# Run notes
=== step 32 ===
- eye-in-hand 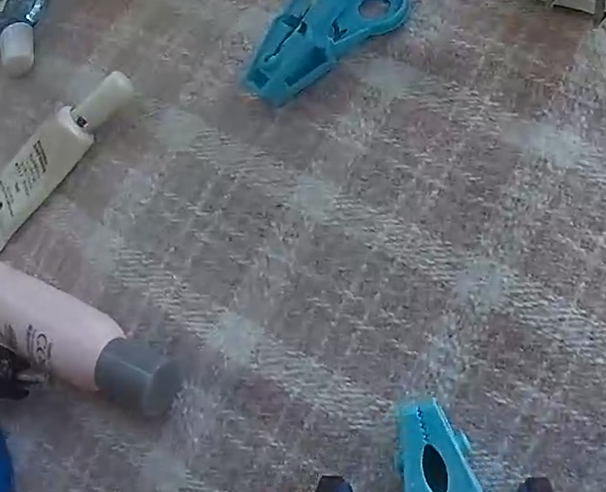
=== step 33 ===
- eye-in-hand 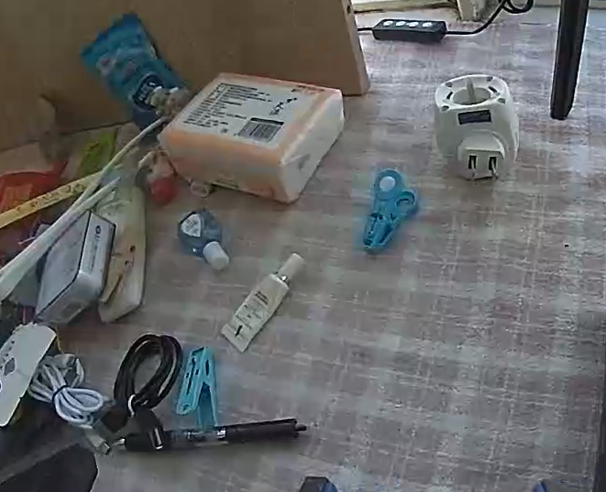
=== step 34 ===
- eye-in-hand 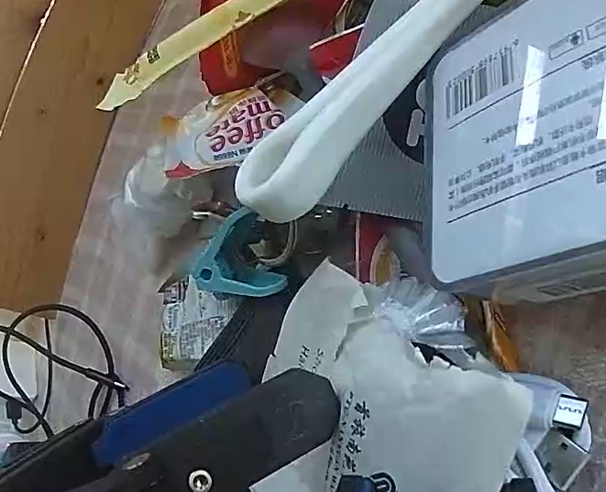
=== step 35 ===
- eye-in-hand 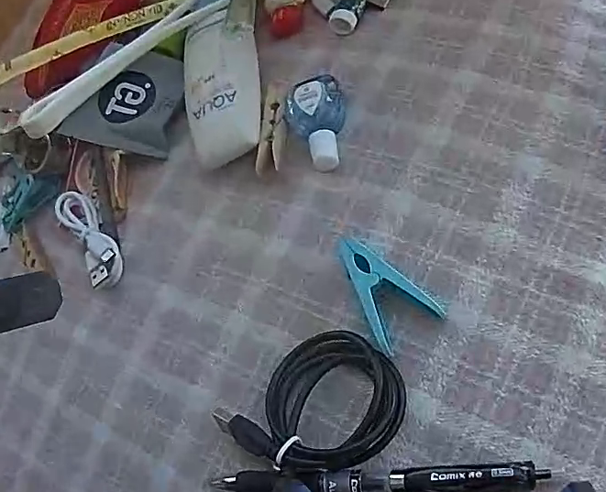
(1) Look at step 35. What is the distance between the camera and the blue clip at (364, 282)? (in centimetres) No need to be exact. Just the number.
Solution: 21
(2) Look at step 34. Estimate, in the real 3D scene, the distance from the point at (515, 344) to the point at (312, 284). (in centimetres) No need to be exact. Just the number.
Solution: 6
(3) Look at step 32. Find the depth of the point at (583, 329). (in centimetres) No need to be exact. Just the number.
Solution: 11
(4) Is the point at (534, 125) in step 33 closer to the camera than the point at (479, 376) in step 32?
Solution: No.
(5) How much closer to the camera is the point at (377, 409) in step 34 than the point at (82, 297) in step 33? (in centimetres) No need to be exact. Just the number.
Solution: 23
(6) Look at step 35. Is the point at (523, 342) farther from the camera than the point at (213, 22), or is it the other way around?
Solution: point at (213, 22)
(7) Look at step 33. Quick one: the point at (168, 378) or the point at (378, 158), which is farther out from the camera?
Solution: point at (378, 158)
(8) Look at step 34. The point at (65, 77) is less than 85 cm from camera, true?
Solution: Yes.
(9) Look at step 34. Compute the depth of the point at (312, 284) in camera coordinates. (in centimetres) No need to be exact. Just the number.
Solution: 16
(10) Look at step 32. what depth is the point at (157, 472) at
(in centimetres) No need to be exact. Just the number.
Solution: 13
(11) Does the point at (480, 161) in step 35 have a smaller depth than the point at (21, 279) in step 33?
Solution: Yes.
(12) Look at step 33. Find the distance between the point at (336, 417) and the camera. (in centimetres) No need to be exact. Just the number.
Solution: 28
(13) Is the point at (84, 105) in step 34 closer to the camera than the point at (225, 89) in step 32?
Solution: No.
